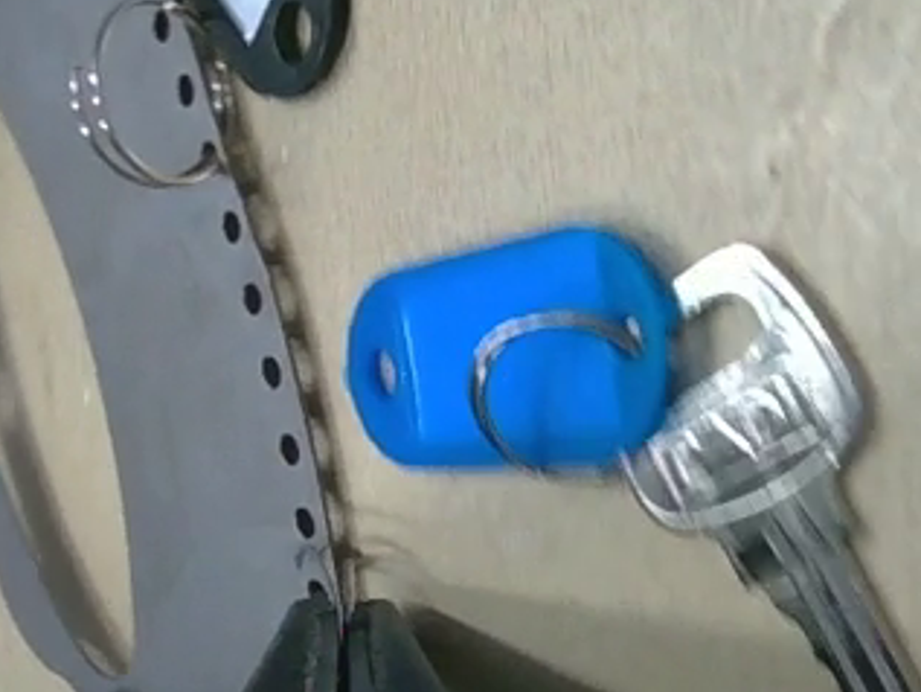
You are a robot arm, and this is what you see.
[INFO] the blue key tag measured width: 21mm
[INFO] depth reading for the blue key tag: 119mm
